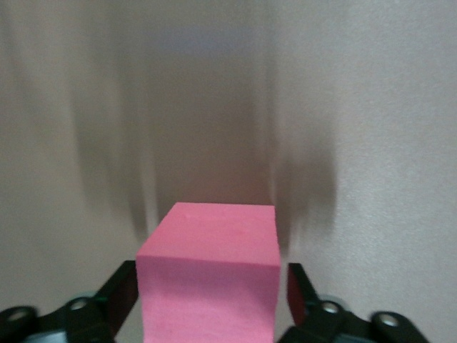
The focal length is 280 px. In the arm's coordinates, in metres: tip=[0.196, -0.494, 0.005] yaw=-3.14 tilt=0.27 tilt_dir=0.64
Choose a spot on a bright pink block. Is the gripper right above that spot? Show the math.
Bright pink block: at (211, 244)
Going straight down, the gripper lands at: (219, 266)
Error right in the picture ~ 0.010 m, ignoring height (the point only appears left of the landing spot because of the viewpoint)
Error up in the picture ~ 0.043 m
Picture right, in the arm's axes = (cos(yaw), sin(yaw)) = (cos(-3.14), sin(-3.14)) = (-1.000, -0.002)
Picture up, in the arm's axes = (-sin(yaw), cos(yaw)) = (0.002, -1.000)
Move = error right * picture right + error up * picture up = 0.010 * (-1.000, -0.002) + 0.043 * (0.002, -1.000) = (-0.010, -0.043) m
Goal = tip + move = (0.196, -0.494) + (-0.010, -0.043) = (0.186, -0.537) m
Length of the move = sqrt((-0.010)**2 + (-0.043)**2) = 0.044 m
Lined up (within 0.02 m)? 0.044 >= 0.02, so no
